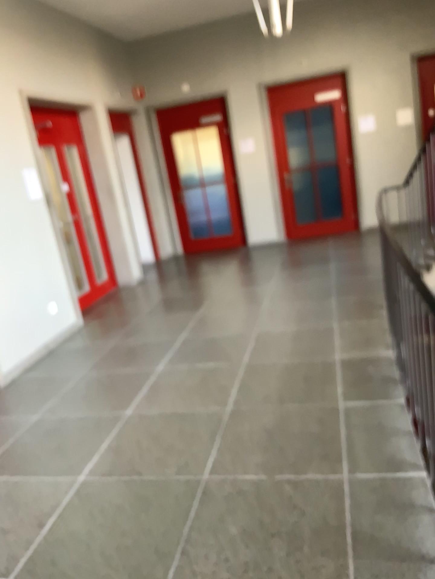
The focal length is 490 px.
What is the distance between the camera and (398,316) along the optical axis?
2752 mm

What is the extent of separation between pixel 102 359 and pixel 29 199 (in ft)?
5.89

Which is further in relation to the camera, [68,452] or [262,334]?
[262,334]

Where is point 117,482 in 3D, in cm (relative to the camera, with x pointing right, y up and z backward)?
(-52, -100, -254)

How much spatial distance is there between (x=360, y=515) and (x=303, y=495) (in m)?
0.27

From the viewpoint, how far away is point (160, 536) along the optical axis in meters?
2.12

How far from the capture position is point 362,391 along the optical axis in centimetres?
303

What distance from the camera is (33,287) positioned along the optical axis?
474 cm

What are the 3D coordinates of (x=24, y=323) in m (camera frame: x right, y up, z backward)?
(-1.78, -0.33, -4.52)

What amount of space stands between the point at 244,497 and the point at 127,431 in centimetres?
101

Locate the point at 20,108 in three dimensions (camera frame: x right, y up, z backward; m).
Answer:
(-1.91, 1.73, -4.75)

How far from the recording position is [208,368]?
3.72 m

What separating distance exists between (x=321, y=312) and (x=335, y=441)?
6.67ft

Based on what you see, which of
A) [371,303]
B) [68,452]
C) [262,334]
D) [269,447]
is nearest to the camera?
[269,447]

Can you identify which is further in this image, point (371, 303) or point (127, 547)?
point (371, 303)

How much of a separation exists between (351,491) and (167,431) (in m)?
1.16

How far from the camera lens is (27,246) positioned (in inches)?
185

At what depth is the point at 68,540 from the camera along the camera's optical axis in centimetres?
219

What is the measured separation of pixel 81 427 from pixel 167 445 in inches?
27.0

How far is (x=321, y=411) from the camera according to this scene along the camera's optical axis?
9.45ft

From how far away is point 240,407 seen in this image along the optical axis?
3.10 metres

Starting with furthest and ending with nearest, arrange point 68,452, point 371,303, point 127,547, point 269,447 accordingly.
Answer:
point 371,303 > point 68,452 > point 269,447 > point 127,547
